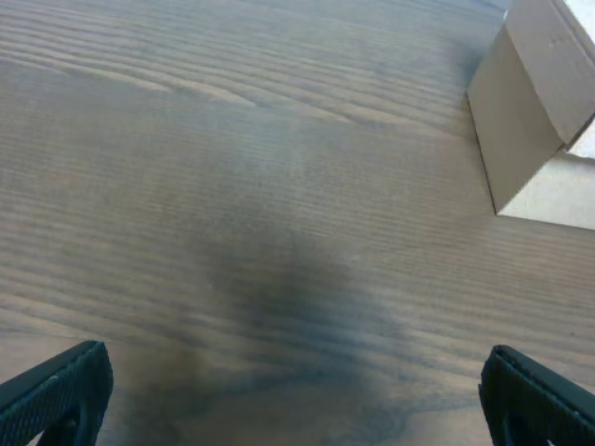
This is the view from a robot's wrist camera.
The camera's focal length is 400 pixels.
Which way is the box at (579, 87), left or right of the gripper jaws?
right
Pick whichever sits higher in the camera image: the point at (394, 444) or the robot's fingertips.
the robot's fingertips
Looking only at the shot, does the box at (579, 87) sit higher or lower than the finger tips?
higher
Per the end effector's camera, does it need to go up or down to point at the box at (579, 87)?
up
